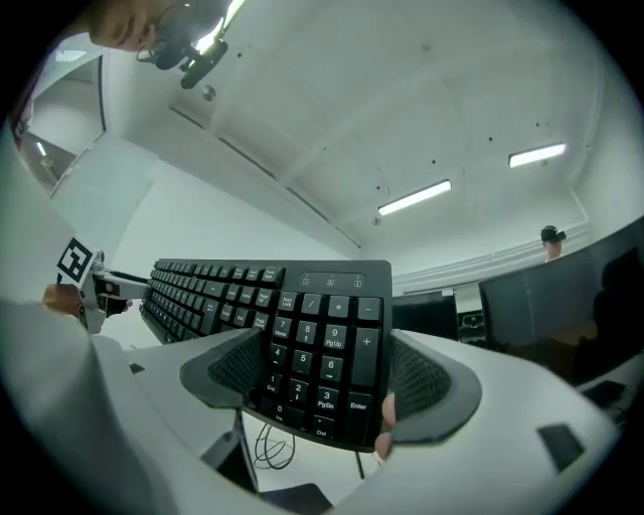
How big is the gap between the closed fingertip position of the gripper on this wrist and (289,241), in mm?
2316

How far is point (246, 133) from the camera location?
1916 millimetres

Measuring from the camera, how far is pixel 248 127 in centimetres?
182.3

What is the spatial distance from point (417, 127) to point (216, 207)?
294.4 centimetres

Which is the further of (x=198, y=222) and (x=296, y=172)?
(x=296, y=172)

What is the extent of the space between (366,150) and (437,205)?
195.0cm

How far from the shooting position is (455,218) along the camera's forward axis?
2.643 meters

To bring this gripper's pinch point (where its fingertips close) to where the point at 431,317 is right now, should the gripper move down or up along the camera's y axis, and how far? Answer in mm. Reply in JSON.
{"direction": "down", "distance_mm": 73}

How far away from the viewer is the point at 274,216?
2.468 m

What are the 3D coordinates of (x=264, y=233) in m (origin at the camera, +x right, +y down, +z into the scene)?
(-0.829, -0.316, 2.039)

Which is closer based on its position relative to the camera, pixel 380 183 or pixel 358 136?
pixel 358 136

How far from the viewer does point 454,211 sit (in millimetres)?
2711

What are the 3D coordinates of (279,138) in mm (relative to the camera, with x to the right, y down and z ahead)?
(-703, -1890, 2021)

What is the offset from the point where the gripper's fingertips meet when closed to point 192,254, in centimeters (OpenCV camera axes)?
(-134.7, -6.8, 118.6)

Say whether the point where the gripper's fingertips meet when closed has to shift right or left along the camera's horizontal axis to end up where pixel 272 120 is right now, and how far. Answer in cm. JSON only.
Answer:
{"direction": "left", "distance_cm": 74.6}

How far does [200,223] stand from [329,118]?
2.155 meters

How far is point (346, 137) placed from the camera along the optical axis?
193.7 cm

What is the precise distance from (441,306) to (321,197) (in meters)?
3.204

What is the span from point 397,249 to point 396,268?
45.9cm

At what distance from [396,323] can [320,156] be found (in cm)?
270.8

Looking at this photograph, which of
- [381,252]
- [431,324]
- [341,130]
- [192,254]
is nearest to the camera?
[431,324]

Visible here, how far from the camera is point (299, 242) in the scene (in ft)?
8.216

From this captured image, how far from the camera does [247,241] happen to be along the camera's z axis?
5.953 ft

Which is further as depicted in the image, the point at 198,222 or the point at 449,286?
the point at 449,286

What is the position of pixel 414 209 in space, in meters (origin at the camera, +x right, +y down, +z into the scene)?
(1.986, -1.023, 2.964)

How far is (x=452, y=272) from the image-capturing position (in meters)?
2.475

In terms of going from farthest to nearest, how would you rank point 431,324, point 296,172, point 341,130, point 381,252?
point 381,252
point 296,172
point 341,130
point 431,324
